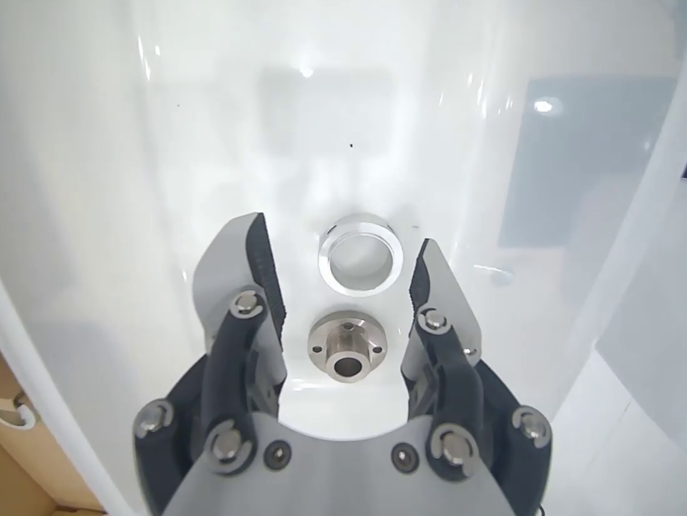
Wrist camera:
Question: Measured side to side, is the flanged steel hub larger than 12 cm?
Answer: No.

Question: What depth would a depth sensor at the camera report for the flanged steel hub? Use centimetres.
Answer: 19.4 cm.

